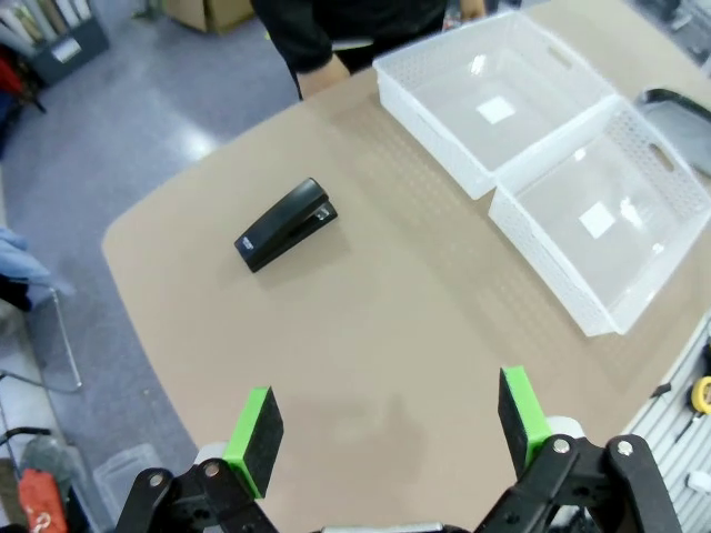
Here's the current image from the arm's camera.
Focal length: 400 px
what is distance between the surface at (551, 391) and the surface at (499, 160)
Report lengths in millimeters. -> 296 millimeters
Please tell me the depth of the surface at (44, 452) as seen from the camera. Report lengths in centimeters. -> 102 centimeters
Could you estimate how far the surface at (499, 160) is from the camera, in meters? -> 0.49 meters
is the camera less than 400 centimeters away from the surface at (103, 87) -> yep
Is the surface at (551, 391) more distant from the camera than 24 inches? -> nope
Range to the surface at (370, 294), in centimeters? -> 44 centimeters
